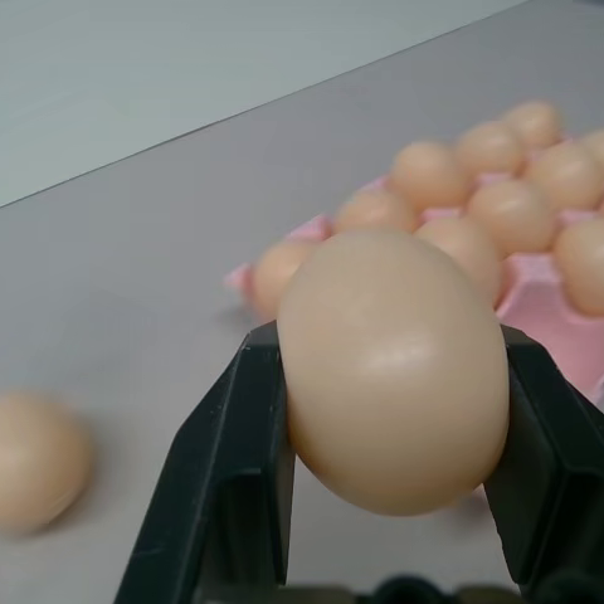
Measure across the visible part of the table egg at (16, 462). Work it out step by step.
Physical size ≈ 4.1 cm
Opposite edges: (16, 393), (16, 534)
Size in the image = 534 - 393 = 141 px
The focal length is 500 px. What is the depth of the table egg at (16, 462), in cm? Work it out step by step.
Distance from the camera = focal length × physical size / size in the image = 500 × 4.1 / 141 = 14.5 cm
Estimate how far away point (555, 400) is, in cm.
6.9
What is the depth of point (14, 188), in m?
0.282
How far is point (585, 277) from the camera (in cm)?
19.1
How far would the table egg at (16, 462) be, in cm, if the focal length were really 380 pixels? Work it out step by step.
Distance from the camera = focal length × physical size / size in the image = 380 × 4.1 / 141 = 11.0 cm
